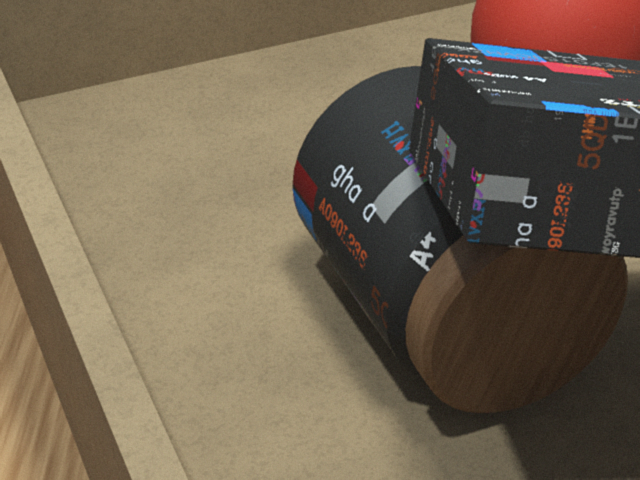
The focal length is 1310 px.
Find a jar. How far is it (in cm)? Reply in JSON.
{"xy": [437, 280], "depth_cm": 37.6}
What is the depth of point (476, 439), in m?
0.407
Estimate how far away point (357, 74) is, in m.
0.589
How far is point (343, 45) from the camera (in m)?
0.610
